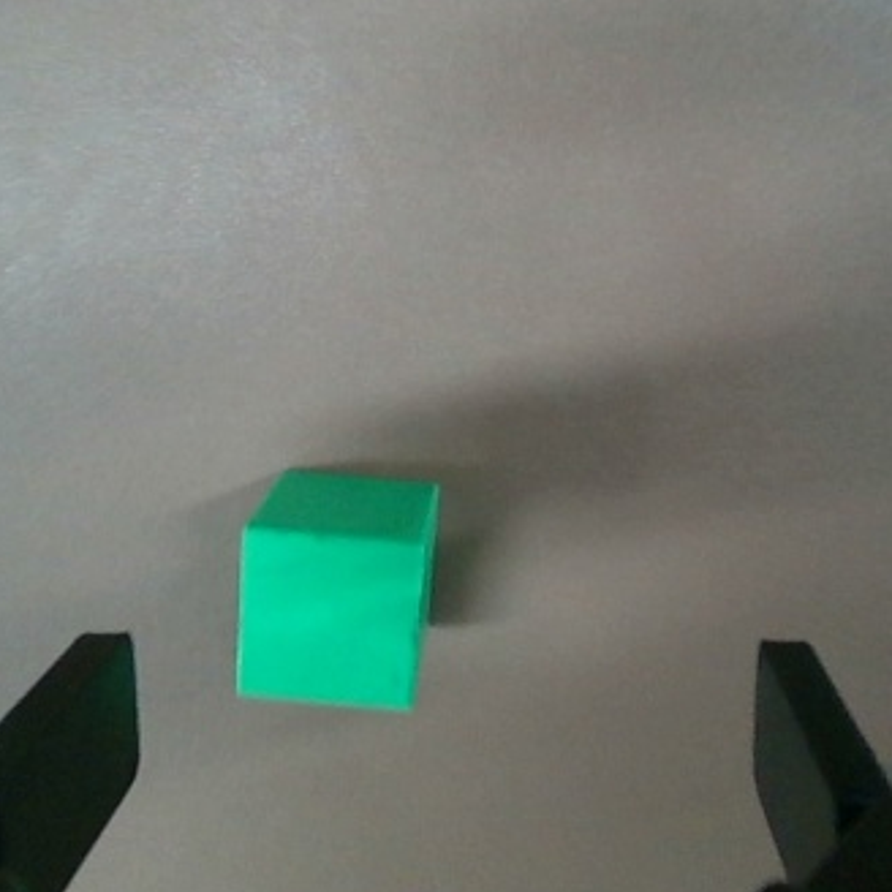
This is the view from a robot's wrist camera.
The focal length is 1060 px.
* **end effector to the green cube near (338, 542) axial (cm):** 4
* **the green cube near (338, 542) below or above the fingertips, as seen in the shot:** above
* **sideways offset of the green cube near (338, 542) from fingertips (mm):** left by 24
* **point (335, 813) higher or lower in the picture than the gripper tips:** lower
